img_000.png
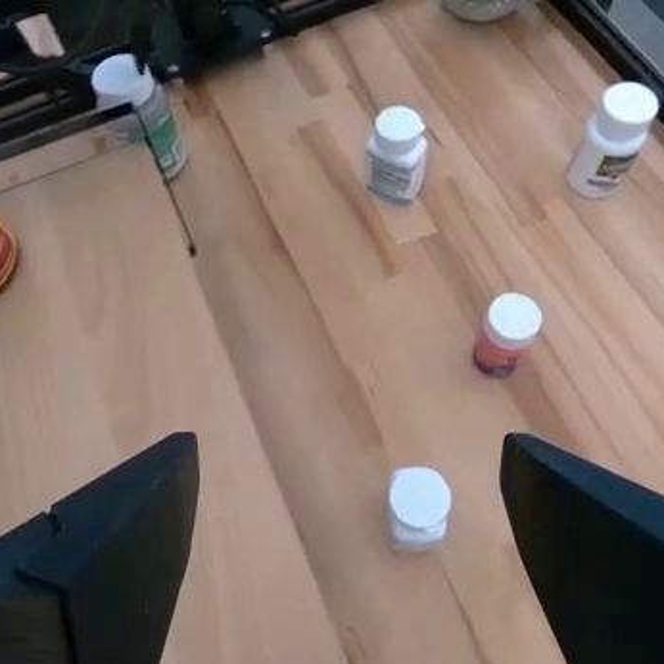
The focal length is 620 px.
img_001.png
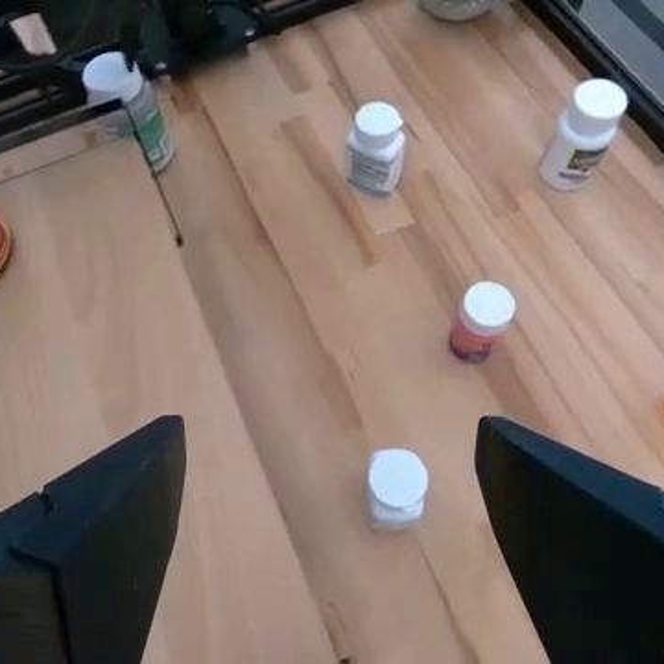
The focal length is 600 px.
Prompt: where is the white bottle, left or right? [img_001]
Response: Right

